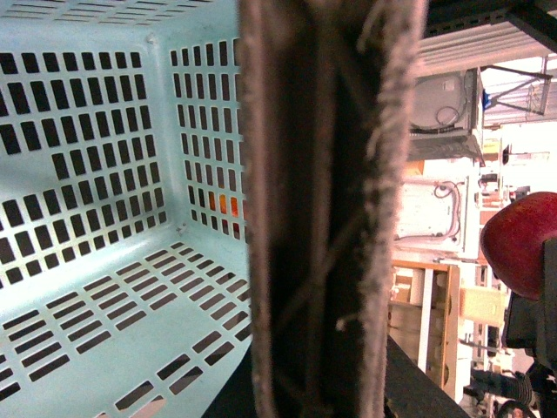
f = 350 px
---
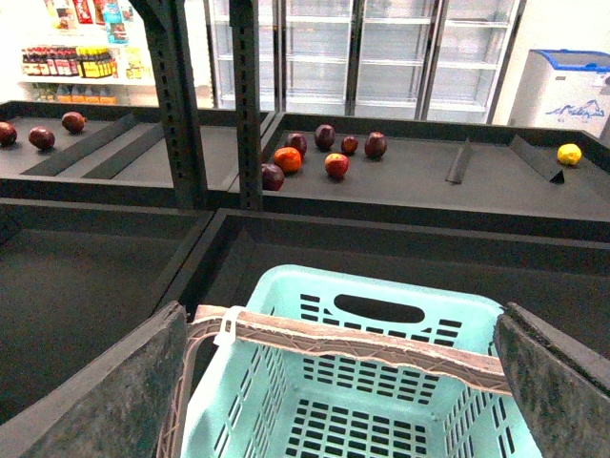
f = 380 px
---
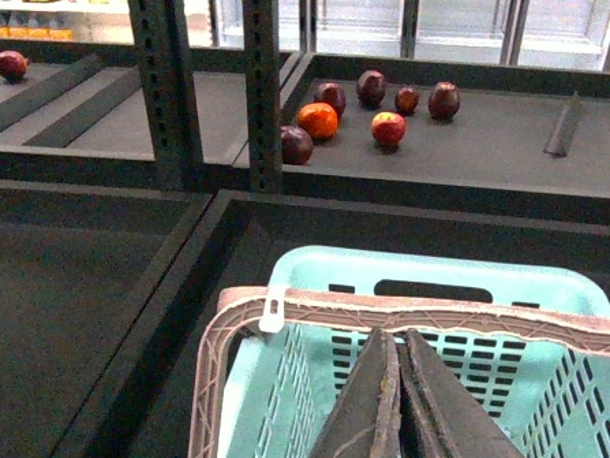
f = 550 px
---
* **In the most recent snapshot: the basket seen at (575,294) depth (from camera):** 45.6 cm
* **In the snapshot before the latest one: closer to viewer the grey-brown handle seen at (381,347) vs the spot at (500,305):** the grey-brown handle seen at (381,347)
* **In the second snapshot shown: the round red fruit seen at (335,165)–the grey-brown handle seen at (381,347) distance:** 98.7 cm
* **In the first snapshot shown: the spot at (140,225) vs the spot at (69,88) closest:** the spot at (69,88)
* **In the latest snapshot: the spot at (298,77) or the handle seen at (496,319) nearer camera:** the handle seen at (496,319)
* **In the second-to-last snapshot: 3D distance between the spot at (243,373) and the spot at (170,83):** 57.8 cm
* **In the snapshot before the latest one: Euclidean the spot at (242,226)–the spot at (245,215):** 2.7 cm
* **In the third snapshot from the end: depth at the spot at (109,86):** 28.2 cm
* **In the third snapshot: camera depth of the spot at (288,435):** 45.6 cm
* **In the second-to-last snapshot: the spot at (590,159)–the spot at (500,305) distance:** 125.3 cm
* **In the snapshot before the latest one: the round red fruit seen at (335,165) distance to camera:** 118.3 cm
